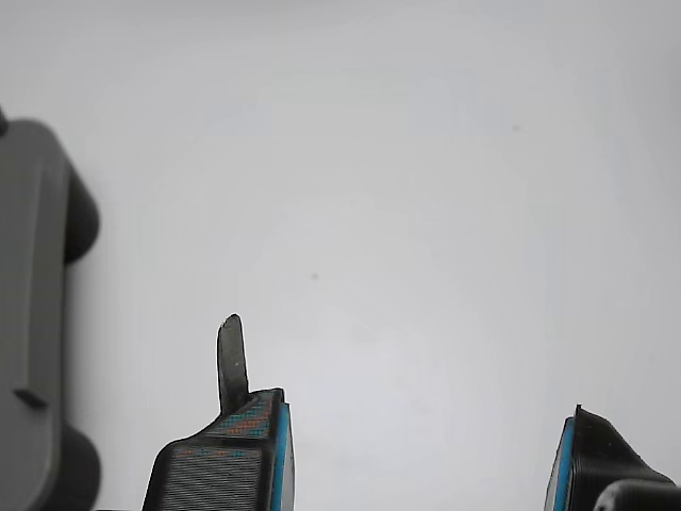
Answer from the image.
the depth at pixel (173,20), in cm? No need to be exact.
37
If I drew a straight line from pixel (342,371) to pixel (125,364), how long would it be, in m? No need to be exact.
0.09
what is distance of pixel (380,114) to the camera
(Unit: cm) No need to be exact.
34
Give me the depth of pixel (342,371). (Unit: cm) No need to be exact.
29
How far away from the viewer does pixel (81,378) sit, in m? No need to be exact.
0.29
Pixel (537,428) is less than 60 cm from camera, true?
Yep.
